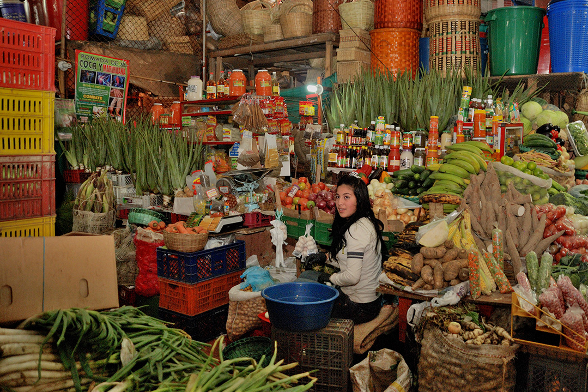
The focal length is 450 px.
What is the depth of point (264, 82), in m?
5.898
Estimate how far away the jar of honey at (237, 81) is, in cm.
594.1
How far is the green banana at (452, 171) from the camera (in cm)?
414.5
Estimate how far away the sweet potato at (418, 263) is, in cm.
309.4
